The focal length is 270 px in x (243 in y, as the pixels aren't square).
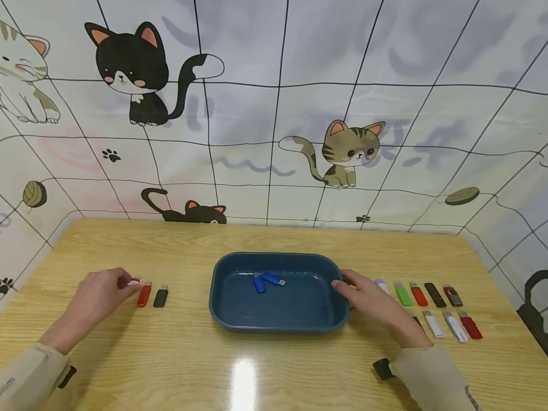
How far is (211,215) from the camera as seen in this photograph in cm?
66.7

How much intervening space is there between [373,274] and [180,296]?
1.349 feet

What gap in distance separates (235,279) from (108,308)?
0.23m

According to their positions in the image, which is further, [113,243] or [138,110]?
[113,243]

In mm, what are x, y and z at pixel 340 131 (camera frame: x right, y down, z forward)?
(118, -147, 495)

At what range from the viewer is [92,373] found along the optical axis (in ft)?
1.38

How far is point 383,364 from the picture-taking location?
0.43 m

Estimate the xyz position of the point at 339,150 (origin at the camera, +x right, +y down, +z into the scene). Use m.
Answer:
(0.123, -0.115, 0.526)

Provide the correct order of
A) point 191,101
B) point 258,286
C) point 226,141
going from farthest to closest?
point 258,286, point 226,141, point 191,101

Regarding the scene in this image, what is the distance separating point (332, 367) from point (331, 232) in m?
0.33

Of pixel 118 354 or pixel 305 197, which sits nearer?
pixel 118 354

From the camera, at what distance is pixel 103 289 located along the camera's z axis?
0.41m

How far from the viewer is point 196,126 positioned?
471 mm

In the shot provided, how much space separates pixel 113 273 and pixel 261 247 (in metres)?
0.31

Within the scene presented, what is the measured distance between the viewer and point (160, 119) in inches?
18.10

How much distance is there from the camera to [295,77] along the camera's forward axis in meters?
0.41

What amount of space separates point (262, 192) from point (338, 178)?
0.17m

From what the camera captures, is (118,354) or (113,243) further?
(113,243)

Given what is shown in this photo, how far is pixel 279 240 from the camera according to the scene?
0.66 m

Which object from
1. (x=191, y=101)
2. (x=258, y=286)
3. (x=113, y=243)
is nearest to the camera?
(x=191, y=101)

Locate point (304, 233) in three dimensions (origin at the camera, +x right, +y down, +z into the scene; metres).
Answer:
(0.075, 0.079, 0.685)

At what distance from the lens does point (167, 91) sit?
0.42m

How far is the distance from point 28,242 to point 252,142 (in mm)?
503
